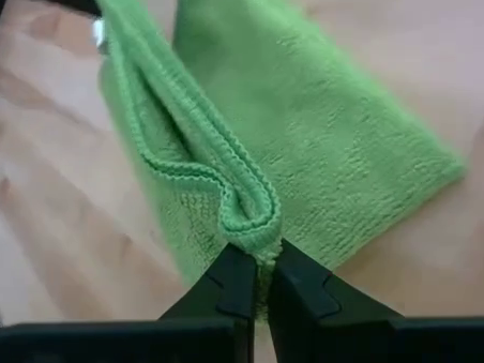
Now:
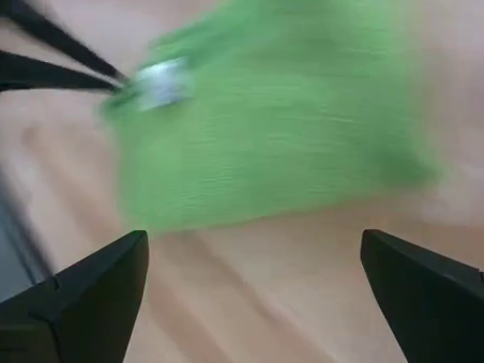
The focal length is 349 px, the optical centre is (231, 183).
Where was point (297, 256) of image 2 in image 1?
hidden
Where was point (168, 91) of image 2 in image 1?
hidden
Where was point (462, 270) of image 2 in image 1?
on the gripper
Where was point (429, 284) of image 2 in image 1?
on the gripper
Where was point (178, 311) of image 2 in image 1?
hidden
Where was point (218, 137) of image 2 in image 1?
hidden
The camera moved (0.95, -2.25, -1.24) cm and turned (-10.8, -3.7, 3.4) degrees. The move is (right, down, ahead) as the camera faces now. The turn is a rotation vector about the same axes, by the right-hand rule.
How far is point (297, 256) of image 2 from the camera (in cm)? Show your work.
Same point in image 1: hidden, so can't triangulate
Estimated depth ≈ 15.6 cm
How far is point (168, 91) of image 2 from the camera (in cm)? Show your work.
Same point in image 1: hidden, so can't triangulate
Estimated depth ≈ 19.3 cm
